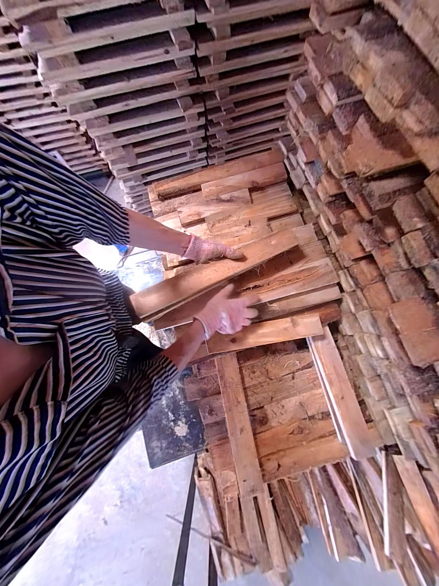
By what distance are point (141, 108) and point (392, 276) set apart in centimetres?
105.6

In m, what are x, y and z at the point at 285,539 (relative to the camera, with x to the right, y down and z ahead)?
(0.363, 1.357, 1.044)

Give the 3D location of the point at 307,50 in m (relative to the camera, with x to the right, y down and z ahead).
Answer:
(0.206, -0.569, 0.445)

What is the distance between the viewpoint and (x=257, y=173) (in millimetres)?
659

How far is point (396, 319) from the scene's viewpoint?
391 mm

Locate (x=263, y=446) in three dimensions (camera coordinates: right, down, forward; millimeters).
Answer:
(129, 452, 557)

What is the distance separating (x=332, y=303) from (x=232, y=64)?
0.94 metres

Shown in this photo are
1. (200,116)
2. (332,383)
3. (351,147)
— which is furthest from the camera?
(200,116)

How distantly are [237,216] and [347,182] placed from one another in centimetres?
30.3

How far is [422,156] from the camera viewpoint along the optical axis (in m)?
0.28

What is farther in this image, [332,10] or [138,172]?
[138,172]

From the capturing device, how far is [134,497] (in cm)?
167.9

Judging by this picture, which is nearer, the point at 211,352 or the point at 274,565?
the point at 211,352

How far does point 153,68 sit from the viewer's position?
667 mm

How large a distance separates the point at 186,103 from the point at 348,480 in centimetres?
186.7

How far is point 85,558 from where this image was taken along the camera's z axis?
1529mm

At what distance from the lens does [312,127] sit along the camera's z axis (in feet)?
1.57

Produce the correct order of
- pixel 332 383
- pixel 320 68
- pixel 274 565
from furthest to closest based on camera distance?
pixel 274 565, pixel 332 383, pixel 320 68

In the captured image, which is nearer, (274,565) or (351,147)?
(351,147)

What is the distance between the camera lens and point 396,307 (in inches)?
15.41

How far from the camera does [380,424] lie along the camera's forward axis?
1.842ft

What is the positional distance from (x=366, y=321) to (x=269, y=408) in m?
0.38

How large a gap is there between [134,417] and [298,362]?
0.49m
